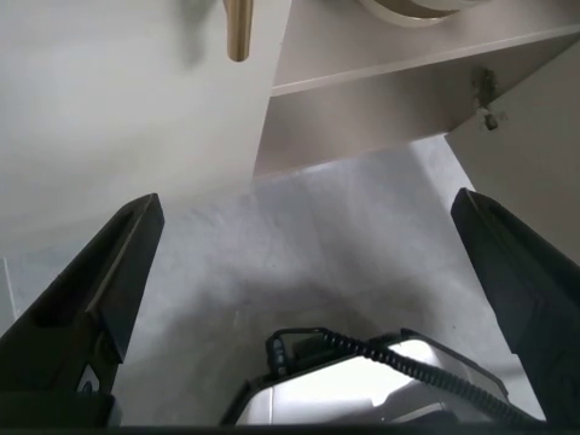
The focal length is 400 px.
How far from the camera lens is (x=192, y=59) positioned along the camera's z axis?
0.255 metres

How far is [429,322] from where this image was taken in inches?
30.11

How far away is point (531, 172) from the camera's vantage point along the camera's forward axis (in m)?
0.573

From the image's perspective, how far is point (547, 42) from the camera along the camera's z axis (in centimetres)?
48.5

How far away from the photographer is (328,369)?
1.575 ft

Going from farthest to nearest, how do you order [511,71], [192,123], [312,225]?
[312,225] > [511,71] > [192,123]

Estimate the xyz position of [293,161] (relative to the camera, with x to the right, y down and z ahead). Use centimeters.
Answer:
(0.5, -9.2, 64.6)

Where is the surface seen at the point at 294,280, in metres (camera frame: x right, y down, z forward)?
(0.008, 0.118, 0.733)

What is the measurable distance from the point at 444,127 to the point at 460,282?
31.0 centimetres

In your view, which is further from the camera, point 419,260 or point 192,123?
point 419,260

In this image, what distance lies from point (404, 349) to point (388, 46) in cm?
35.6

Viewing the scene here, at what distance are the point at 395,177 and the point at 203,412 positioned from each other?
57.0cm

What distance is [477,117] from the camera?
616 millimetres

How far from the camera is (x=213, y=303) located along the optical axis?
0.703 meters

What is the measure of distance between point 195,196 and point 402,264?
429 mm

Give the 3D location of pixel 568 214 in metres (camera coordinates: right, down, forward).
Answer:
(0.386, -0.004, 0.549)

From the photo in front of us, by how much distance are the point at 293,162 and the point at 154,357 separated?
411 millimetres

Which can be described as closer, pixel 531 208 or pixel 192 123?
pixel 192 123

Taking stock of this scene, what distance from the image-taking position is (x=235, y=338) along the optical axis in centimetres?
69.9

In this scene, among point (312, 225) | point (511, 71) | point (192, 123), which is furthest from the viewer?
point (312, 225)

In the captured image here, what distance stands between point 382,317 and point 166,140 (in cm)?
55.1

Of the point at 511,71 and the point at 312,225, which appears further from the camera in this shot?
the point at 312,225

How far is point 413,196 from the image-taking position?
2.624ft
